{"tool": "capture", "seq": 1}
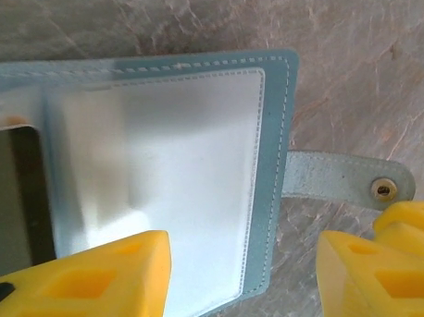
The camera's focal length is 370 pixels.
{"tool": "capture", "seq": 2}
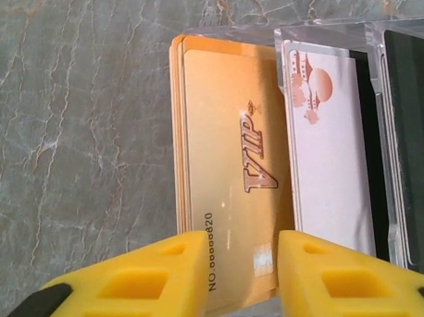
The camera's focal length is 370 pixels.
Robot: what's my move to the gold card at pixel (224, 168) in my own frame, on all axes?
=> The end effector reaches the gold card at pixel (224, 168) with its fingertips after moving 0.006 metres to the left, 0.002 metres up and 0.033 metres forward.
